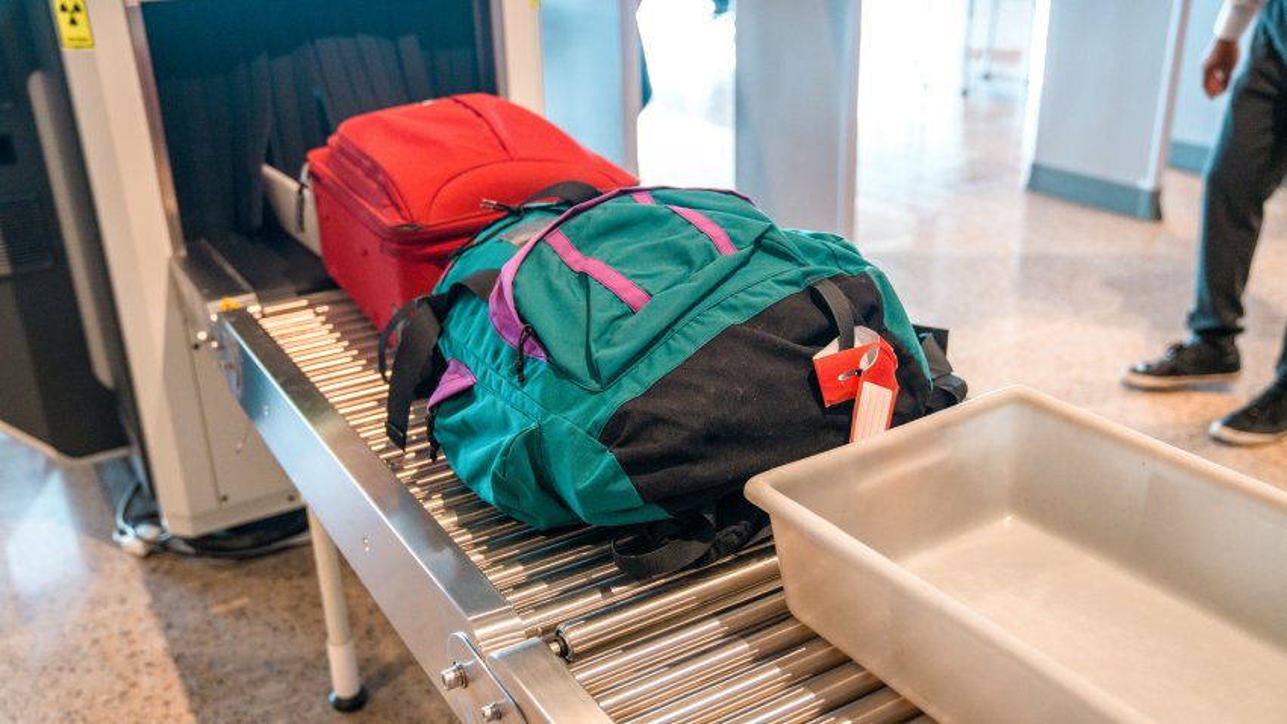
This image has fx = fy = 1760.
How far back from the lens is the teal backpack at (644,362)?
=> 161.0 centimetres
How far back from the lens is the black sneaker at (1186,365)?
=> 320.0 centimetres
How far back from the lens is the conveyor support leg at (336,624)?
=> 229.1 centimetres
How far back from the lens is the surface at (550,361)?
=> 164.6 centimetres
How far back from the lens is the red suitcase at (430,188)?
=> 206.8 centimetres
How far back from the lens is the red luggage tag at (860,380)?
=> 164.2 centimetres
